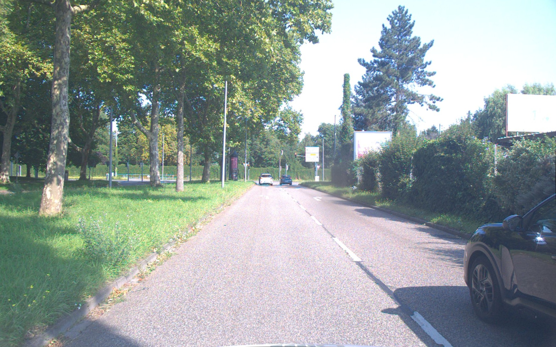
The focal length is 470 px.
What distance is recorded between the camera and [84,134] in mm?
64153

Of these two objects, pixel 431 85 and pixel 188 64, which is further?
pixel 431 85

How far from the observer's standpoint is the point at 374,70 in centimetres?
5122

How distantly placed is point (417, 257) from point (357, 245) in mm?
1609

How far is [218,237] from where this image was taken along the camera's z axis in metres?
11.1

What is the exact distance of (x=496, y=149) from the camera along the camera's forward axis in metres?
13.9

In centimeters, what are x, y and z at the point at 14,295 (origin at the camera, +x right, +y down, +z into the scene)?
(-259, 115, 452)

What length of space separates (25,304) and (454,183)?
13.6 meters

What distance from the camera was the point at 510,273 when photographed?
14.8 ft

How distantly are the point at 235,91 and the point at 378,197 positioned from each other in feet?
47.2

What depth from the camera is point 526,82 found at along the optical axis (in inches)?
1949

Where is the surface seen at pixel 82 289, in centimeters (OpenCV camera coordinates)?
(-224, 127, 525)

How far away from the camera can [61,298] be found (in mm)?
4621

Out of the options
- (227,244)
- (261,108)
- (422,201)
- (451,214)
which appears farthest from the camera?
(261,108)

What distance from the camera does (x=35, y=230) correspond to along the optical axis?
338 inches

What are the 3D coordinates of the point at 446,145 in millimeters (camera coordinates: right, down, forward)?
(5662, -821, 16187)

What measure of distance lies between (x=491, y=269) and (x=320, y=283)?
2.52 metres

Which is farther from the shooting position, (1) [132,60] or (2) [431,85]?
(2) [431,85]

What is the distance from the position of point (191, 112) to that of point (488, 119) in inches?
1245

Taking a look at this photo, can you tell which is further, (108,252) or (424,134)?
(424,134)

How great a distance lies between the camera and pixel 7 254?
657 cm

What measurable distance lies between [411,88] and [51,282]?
159 feet

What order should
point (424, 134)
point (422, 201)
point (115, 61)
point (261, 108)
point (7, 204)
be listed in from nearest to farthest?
1. point (7, 204)
2. point (422, 201)
3. point (424, 134)
4. point (115, 61)
5. point (261, 108)
